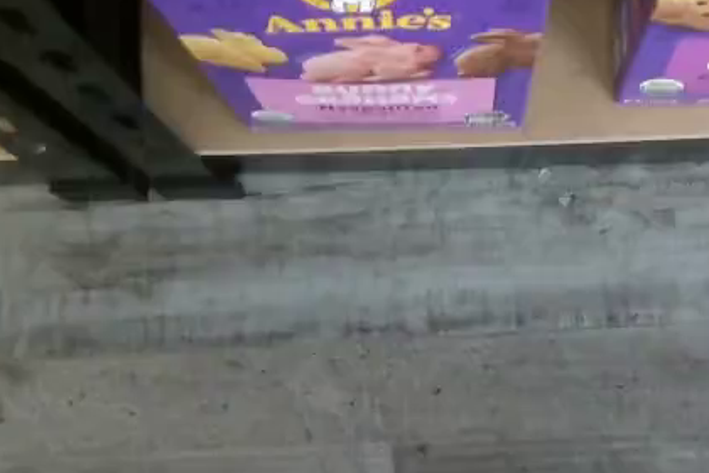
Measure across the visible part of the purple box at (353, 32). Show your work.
Actual size ≈ 13.4 cm
Endpoints: (178, 32), (541, 32)
Apparent size = 541 - 178 = 363 px
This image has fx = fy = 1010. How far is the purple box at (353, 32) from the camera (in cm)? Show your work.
Depth = focal length · actual size / apparent size = 1010 · 13.4 / 363 = 37.3 cm
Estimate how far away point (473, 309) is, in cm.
57.2
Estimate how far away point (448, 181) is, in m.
0.581
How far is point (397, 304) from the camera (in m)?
0.574
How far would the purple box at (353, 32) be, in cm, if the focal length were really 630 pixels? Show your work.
Depth = focal length · actual size / apparent size = 630 · 13.4 / 363 = 23.3 cm
